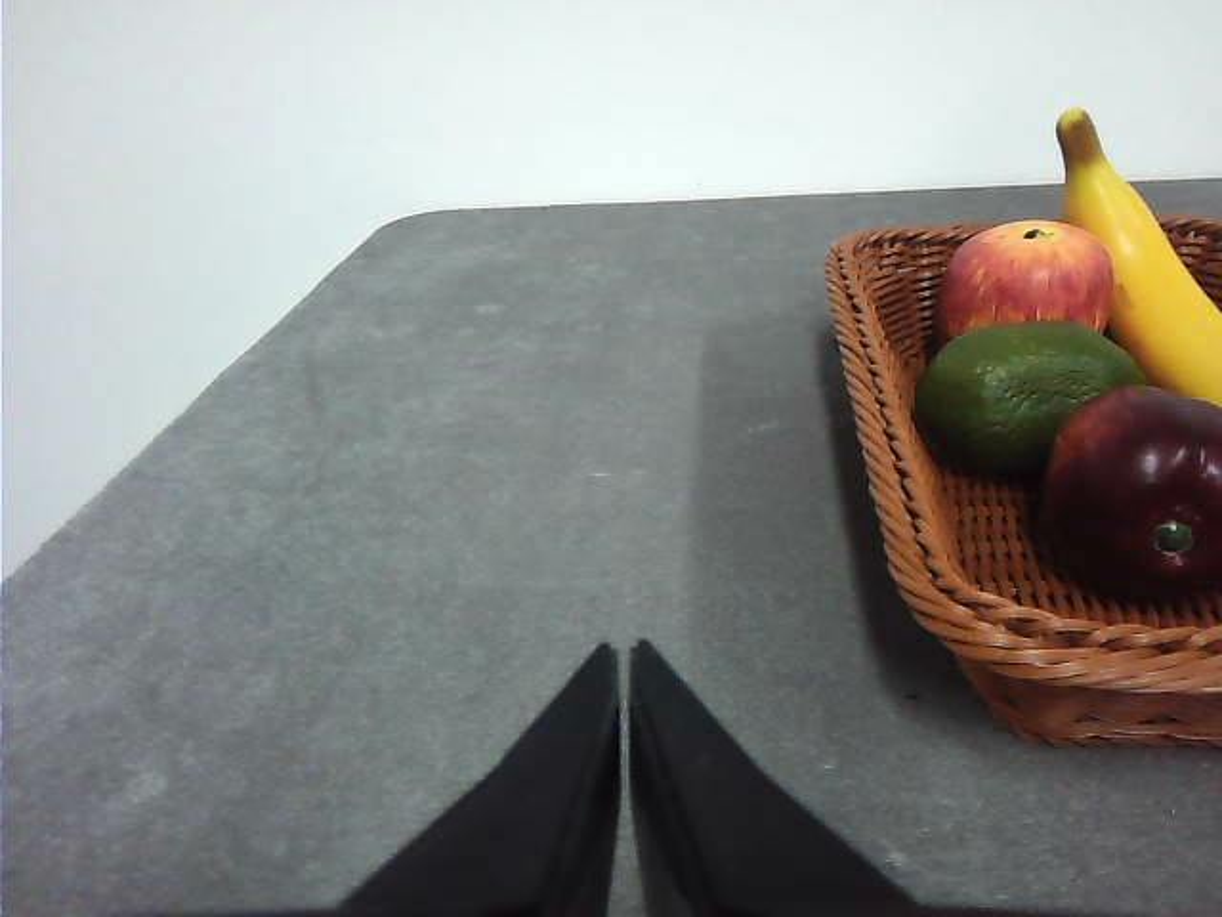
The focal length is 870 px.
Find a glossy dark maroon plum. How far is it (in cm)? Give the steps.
Location: (1137, 488)
Edge pixels: (1130, 386), (1130, 597)
Size in the image = 597 - 386 = 211 px
Real size: about 6.5 cm
Depth = focal length * real size / size in the image = 870 * 6.5 / 211 = 26.8 cm
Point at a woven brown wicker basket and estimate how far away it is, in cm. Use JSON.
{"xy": [955, 575], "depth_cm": 21.8}
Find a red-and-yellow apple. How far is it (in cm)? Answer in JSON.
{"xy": [1026, 277], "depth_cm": 34.6}
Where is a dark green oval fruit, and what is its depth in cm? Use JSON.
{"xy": [1016, 388], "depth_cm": 30.7}
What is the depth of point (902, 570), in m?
0.23
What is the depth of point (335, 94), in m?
0.69
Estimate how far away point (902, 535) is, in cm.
23.7
